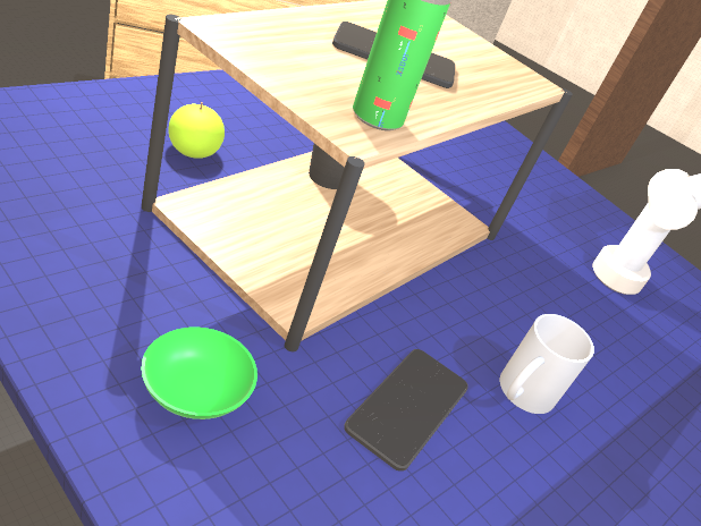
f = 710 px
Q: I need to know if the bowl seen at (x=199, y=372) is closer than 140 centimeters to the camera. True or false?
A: True.
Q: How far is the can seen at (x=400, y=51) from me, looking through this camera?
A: About 63.2 centimeters.
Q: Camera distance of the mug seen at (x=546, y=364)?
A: About 76.6 centimeters.
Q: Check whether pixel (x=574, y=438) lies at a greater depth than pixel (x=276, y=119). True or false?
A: False.
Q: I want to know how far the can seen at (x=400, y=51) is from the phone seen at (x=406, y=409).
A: About 36.2 centimeters.
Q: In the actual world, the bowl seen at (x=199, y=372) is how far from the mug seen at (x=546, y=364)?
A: About 36.7 centimeters.
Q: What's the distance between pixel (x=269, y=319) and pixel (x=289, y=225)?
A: About 17.1 centimeters.
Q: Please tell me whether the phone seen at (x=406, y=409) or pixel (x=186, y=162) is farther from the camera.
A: Pixel (x=186, y=162).
